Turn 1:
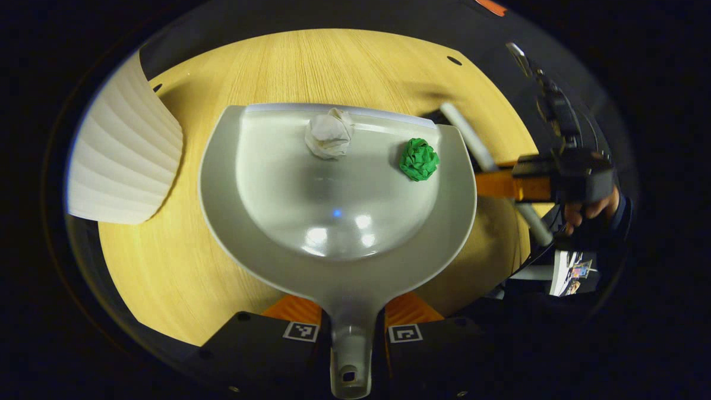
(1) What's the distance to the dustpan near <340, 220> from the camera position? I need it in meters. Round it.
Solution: 0.16 metres
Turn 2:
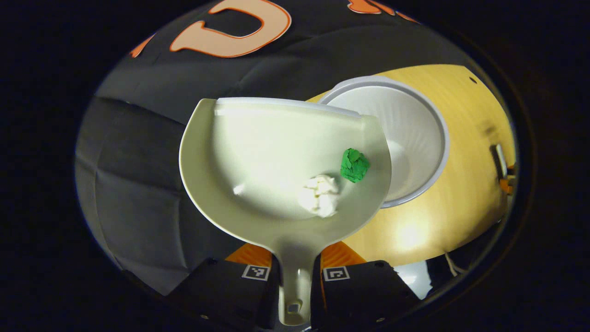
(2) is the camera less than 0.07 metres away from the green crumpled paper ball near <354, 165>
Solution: no
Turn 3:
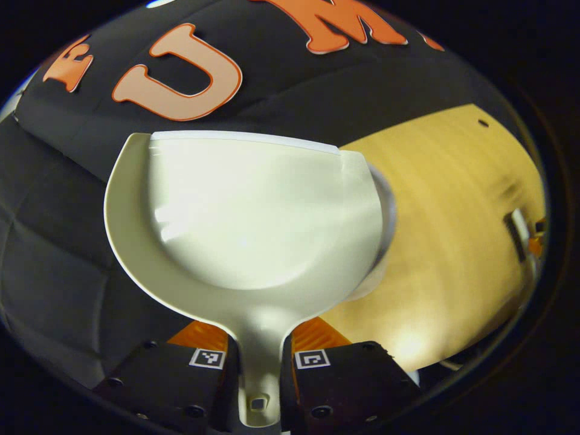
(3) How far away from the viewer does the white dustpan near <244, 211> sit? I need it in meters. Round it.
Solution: 0.15 metres
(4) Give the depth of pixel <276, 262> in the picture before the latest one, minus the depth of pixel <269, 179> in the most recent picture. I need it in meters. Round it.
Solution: -0.07 metres
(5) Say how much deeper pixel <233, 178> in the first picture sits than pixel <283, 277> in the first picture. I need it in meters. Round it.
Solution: 0.03 metres
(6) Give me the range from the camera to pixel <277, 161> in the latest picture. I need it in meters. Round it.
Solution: 0.15 metres
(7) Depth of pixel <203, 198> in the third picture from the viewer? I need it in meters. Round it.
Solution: 0.14 metres
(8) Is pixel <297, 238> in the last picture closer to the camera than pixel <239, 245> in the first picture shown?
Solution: no
